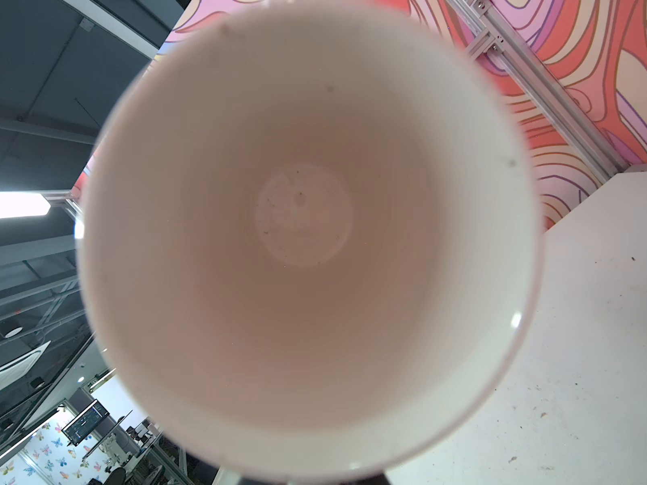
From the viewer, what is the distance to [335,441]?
0.066m

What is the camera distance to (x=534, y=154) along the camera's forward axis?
64.3cm

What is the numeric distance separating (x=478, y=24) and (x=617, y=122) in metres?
0.321

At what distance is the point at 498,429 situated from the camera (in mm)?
379

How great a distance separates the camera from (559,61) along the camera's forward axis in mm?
559

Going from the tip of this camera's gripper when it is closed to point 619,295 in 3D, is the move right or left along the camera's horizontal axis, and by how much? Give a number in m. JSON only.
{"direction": "right", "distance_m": 0.409}

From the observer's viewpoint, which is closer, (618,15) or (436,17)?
(618,15)

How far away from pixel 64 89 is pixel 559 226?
3.491m

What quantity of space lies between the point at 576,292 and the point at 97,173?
59.5 cm

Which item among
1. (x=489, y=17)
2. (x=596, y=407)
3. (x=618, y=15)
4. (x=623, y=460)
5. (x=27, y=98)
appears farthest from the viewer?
(x=27, y=98)

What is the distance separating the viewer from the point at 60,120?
7.852 feet

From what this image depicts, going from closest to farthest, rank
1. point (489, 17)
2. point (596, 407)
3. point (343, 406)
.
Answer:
point (343, 406), point (596, 407), point (489, 17)

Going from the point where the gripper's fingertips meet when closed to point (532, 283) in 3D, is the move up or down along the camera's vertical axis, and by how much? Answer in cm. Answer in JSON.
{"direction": "up", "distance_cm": 4.2}

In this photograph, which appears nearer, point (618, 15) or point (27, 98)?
point (618, 15)

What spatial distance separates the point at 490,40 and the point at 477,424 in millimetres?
676

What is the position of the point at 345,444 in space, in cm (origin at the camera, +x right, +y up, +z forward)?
(0.5, -4.4, 6.3)

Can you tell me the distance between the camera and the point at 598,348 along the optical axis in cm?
36.5

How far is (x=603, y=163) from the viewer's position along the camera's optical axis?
0.612m

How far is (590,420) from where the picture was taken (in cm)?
31.8

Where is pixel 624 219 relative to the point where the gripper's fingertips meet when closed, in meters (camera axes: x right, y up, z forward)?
(0.506, 0.086, 0.392)

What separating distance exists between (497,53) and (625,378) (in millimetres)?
593

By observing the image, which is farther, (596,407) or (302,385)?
(596,407)

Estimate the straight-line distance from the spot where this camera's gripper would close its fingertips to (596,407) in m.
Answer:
0.403

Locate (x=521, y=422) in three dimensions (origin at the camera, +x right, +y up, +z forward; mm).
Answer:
(252, -215, 365)

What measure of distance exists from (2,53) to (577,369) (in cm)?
340.0

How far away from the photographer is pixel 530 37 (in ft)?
1.863

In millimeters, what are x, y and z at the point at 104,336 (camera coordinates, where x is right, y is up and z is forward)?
(-48, -19, 57)
